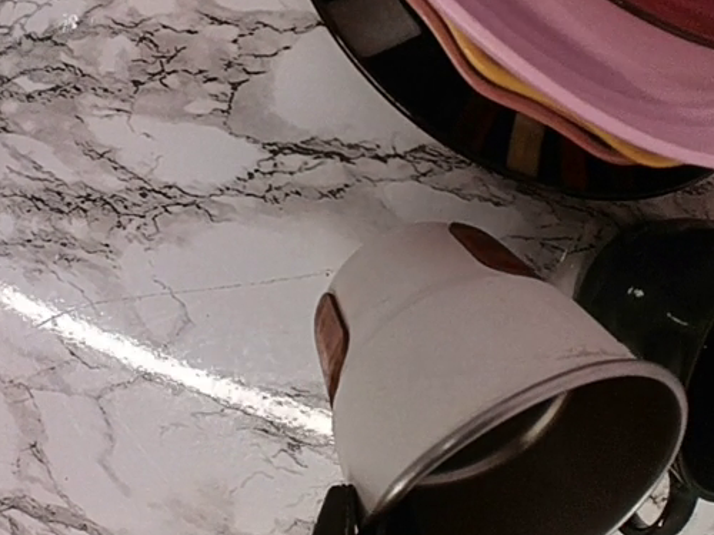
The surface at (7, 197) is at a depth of 18 centimetres.
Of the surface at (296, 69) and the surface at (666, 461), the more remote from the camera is the surface at (296, 69).
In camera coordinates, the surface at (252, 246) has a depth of 19 centimetres.
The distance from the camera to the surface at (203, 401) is 20 centimetres.
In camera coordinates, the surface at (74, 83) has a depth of 17 centimetres.
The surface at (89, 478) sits 21 centimetres from the camera.
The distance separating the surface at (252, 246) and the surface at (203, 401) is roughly 7 centimetres.
